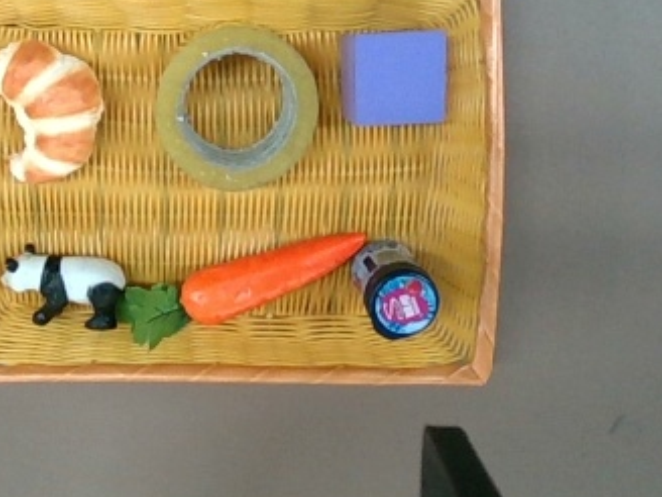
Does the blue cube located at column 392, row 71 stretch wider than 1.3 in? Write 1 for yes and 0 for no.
1
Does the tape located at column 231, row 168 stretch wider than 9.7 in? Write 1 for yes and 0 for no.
0
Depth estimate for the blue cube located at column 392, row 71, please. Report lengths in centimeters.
51.5 cm
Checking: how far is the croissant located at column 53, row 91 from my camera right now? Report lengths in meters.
0.525 m
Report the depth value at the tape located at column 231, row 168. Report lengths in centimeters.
53.8 cm
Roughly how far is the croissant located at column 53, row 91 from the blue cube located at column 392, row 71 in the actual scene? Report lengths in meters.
0.226 m
